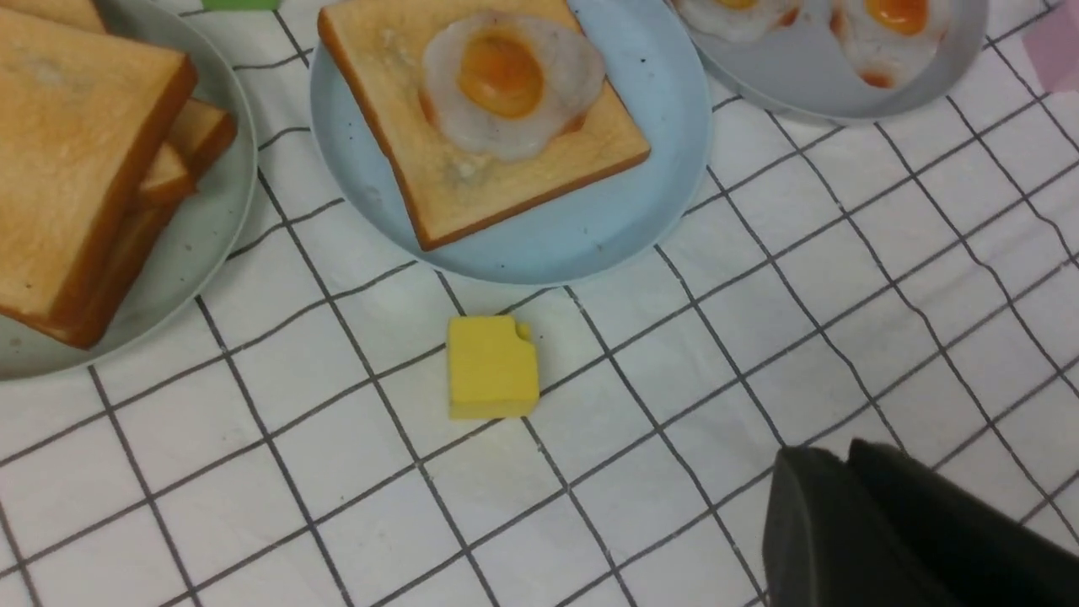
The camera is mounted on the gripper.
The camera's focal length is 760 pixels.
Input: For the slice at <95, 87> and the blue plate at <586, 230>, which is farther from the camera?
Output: the blue plate
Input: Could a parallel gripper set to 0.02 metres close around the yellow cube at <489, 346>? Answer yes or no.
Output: no
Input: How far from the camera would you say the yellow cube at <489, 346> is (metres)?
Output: 0.303 metres
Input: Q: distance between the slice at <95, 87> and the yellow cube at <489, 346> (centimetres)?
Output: 18.1 centimetres
